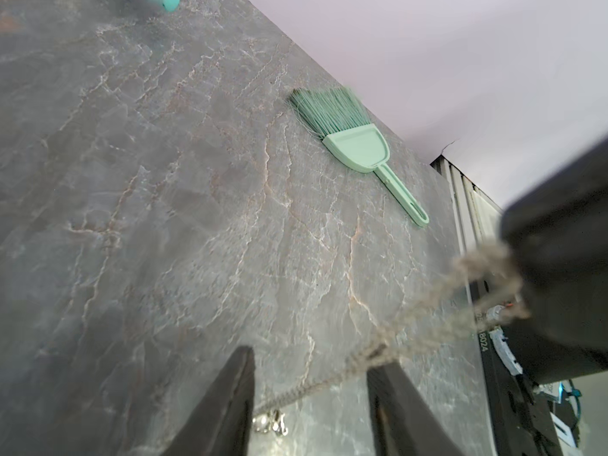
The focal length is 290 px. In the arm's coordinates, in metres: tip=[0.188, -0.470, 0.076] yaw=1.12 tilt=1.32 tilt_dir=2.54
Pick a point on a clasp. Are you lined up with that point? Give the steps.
Clasp: pixel (269, 423)
Going straight down, the gripper lands at: (305, 360)
Offset right in the picture ≈ 0.016 m, after correcting for the viewing angle (in raw pixels, the point is left of the landing spot)
Offset up in the picture ≈ -0.006 m
Picture right, in the arm's axes = (cos(yaw), sin(yaw)) = (cos(1.12), sin(1.12)) = (0.436, 0.900)
Picture up, in the arm's axes = (-sin(yaw), cos(yaw)) = (-0.900, 0.436)
Move = offset right * picture right + offset up * picture up = 0.016 * (0.436, 0.900) + (-0.006) * (-0.900, 0.436) = (0.012, 0.012) m
New position = tip + move = (0.188, -0.470) + (0.012, 0.012) = (0.200, -0.458) m
Length of the move = sqrt(0.012^2 + 0.012^2) = 0.017 m
Lined up (within 0.02 m)? 0.017 < 0.02, so yes
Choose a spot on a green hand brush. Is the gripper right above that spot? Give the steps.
Green hand brush: pixel (353, 143)
Going straight down, the gripper lands at: (305, 360)
Offset right in the picture ≈ 0.091 m
Offset up in the picture ≈ 0.245 m
Picture right, in the arm's axes = (cos(yaw), sin(yaw)) = (cos(1.12), sin(1.12)) = (0.436, 0.900)
Picture up, in the arm's axes = (-sin(yaw), cos(yaw)) = (-0.900, 0.436)
Move = offset right * picture right + offset up * picture up = 0.091 * (0.436, 0.900) + 0.245 * (-0.900, 0.436) = (-0.181, 0.189) m
New position = tip + move = (0.188, -0.470) + (-0.181, 0.189) = (0.007, -0.281) m
Length of the move = sqrt((-0.181)^2 + 0.189^2) = 0.262 m
Lined up (within 0.02 m)? 0.262 >= 0.02, so no
